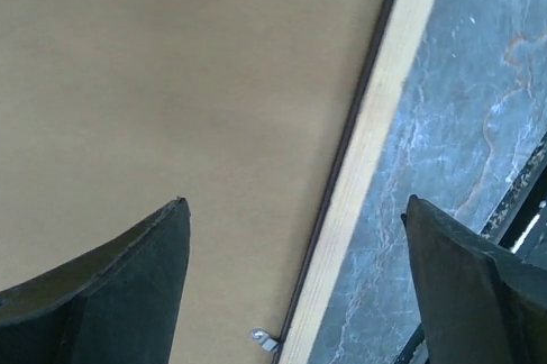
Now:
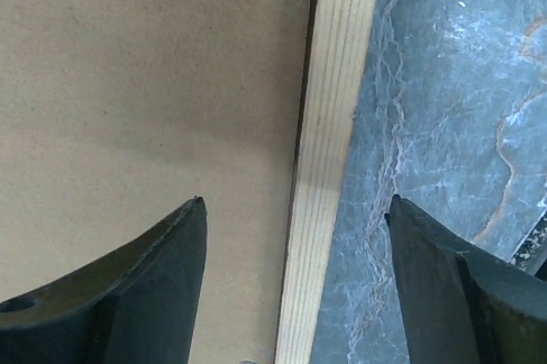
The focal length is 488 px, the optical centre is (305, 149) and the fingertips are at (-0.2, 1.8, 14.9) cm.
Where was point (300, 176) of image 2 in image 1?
[349, 137]
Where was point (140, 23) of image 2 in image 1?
[259, 0]
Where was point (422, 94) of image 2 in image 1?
[438, 83]
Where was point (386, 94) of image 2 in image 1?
[414, 81]
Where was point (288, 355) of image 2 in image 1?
[299, 327]
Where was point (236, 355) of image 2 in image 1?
[250, 322]
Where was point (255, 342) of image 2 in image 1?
[271, 306]
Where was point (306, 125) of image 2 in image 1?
[370, 88]
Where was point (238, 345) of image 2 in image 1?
[255, 310]
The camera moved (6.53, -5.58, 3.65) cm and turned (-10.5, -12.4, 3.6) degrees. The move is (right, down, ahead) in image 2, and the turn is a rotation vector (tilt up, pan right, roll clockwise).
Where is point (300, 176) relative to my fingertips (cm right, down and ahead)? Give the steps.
Same point in image 1: (349, 137)
Lens distortion: small
With the camera's turn undone = (349, 137) rotated by (10.5, 12.4, -3.6) degrees = (458, 37)
Disparity in x = 458 - 300 = 158 px
Pixels from centre = 458 - 305 = 153 px
Depth = (focal length × move right - pixels from centre × move ahead) / disparity = (488 × 6.53 - 153 × 3.65) / 158 = (3186.64 - 558.45) / 158 = 2628.19 / 158 = 16.6 cm
Right of the camera = (x - centre x) × depth / focal length = (300 - 305) × 16.6 / 488 = -0.2 cm
Down from the camera = (y - centre y) × depth / focal length = (176 - 149) × 16.6 / 488 = 0.9 cm
Offset = (right, down, depth) - fingertips = (-0.2, 0.9, 16.6) - (-0.2, 1.8, 14.9) = (0.0, -0.9, 1.7) cm
Is that point where the fingertips would close? no
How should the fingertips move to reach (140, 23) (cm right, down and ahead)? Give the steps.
Same point in image 1: (259, 0)
Lens distortion: small
With the camera's turn undone = (259, 0) rotated by (10.5, 12.4, -3.6) degrees = (353, -105)
Disparity in x = 353 - 140 = 213 px
Pixels from centre = 353 - 305 = 48 px
Depth = (focal length × move right - pixels from centre × move ahead) / disparity = (488 × 6.53 - 48 × 3.65) / 213 = (3186.64 - 175.2) / 213 = 3011.44 / 213 = 14.1 cm
Right of the camera = (x - centre x) × depth / focal length = (140 - 305) × 14.1 / 488 = -4.8 cm
Down from the camera = (y - centre y) × depth / focal length = (23 - 149) × 14.1 / 488 = -3.6 cm
Offset = (right, down, depth) - fingertips = (-4.8, -3.6, 14.1) - (-0.2, 1.8, 14.9) = (-4.6, -5.4, -0.8) cm
Is that point where the fingertips would close? no
